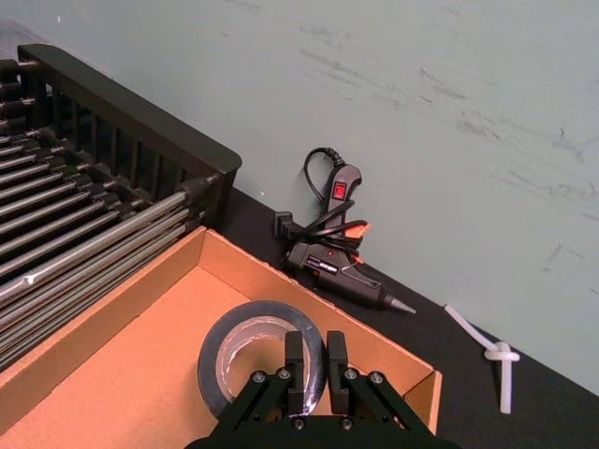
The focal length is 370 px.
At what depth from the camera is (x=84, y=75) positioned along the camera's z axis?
298mm

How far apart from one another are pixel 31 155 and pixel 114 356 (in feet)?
0.682

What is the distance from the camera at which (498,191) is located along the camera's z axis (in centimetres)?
29.0

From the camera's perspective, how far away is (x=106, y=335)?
221 millimetres

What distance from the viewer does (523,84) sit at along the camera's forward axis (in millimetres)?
252

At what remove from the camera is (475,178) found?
293mm

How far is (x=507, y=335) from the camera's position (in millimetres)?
347

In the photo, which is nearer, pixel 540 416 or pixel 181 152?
pixel 181 152

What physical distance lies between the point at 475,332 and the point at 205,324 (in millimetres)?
244

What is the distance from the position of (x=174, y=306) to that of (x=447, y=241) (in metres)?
0.234

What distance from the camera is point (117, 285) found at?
0.726 feet

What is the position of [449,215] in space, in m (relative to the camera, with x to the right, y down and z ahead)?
(0.127, -0.013, 0.315)

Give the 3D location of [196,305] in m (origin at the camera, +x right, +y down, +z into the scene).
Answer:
(-0.077, 0.055, 0.269)

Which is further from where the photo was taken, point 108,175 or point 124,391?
point 108,175

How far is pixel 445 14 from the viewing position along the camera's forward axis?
0.830ft

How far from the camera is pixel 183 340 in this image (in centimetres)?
24.5

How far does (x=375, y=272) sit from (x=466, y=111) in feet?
0.559

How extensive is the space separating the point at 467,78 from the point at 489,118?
0.110ft

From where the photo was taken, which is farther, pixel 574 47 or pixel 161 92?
pixel 161 92

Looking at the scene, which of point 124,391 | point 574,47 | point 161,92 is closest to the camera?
point 124,391

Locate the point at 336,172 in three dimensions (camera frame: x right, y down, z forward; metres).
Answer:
(0.030, -0.049, 0.316)

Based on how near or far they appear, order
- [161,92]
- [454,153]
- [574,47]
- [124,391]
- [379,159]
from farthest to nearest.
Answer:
1. [161,92]
2. [379,159]
3. [454,153]
4. [574,47]
5. [124,391]

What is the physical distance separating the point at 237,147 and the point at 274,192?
0.060 meters
